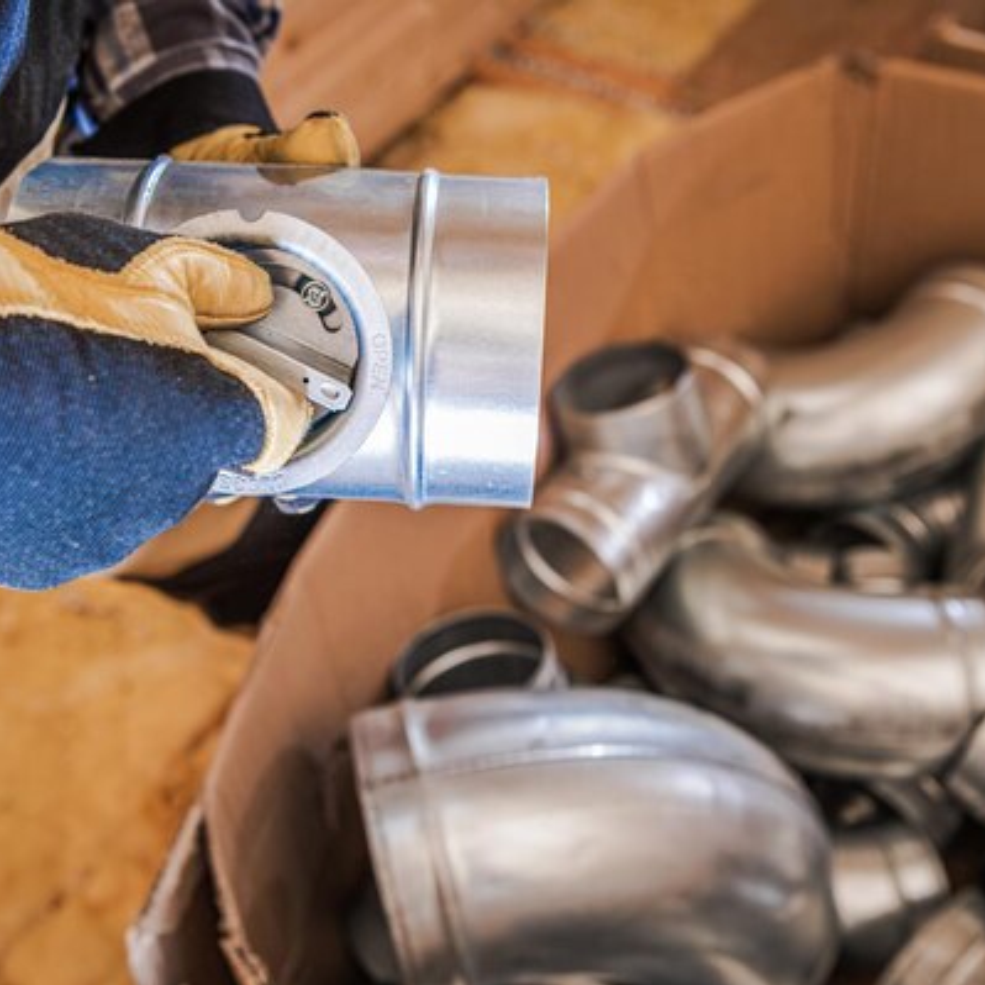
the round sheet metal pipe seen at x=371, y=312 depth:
87.3 centimetres
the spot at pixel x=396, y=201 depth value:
89.4 centimetres
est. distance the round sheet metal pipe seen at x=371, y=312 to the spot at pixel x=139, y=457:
13.2 centimetres
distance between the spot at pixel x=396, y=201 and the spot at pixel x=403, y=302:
5.0 centimetres
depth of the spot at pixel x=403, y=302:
88.0 centimetres
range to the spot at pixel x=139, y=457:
81.0 centimetres
